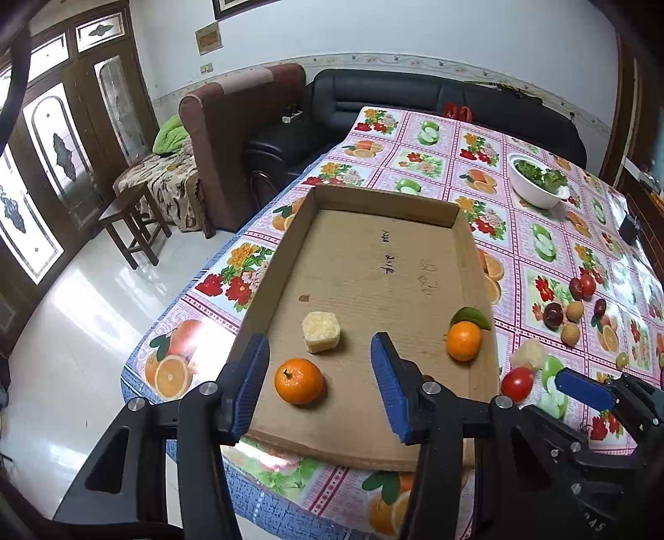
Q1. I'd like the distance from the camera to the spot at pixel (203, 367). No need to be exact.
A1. The camera depth at the spot at pixel (203, 367) is 0.21 m.

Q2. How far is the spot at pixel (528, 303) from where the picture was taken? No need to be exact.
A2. In this image, the depth of the spot at pixel (528, 303) is roughly 0.23 m.

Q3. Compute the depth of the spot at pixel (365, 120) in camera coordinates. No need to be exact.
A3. The spot at pixel (365, 120) sits 0.52 m from the camera.

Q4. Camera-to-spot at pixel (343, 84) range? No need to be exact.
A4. The camera depth at the spot at pixel (343, 84) is 1.28 m.

